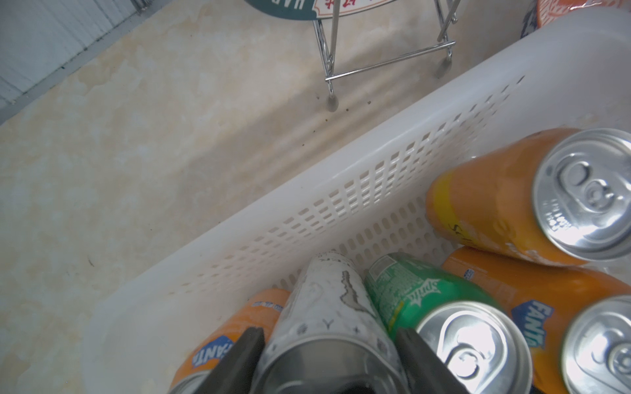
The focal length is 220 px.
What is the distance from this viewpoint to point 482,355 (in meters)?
0.09

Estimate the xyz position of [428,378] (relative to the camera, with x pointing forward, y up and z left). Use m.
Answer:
(0.065, -0.048, -0.031)

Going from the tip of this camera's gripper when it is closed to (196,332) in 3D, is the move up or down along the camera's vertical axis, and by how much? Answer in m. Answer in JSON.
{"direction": "down", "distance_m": 0.038}

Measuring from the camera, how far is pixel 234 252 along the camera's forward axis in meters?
0.13

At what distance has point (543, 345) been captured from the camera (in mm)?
99

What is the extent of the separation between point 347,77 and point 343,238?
14.8cm

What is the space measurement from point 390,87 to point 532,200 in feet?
0.53

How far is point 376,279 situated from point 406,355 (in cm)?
7.9

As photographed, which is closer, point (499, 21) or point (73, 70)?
point (499, 21)

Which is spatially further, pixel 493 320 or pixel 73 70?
pixel 73 70

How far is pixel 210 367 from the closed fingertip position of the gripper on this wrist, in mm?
56

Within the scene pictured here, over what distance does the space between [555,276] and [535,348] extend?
0.114ft

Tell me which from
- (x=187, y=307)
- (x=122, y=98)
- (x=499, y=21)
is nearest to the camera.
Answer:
(x=187, y=307)

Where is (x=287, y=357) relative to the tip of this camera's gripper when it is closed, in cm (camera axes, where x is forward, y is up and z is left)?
(-2.7, 0.6, 1.1)

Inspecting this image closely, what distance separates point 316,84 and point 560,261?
21.4cm

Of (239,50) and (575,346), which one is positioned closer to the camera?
(575,346)

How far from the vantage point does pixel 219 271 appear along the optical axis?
0.466ft

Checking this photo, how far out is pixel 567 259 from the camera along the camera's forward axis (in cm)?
9.4

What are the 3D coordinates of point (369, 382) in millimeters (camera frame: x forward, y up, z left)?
(64, -48, -14)

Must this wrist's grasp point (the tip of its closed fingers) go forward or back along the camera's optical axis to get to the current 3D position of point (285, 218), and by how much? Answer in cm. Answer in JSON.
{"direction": "forward", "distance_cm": 3.1}

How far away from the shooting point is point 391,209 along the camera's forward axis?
0.21 m

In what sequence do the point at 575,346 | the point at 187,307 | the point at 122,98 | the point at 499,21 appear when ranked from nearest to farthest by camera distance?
the point at 575,346, the point at 187,307, the point at 499,21, the point at 122,98

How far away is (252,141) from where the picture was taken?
0.728 ft

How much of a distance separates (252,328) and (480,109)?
16.0 cm

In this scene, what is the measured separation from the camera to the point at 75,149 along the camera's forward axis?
232 millimetres

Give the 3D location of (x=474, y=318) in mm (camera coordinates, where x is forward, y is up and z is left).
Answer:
(95, -46, -66)

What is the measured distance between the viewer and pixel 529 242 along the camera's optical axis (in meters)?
0.10
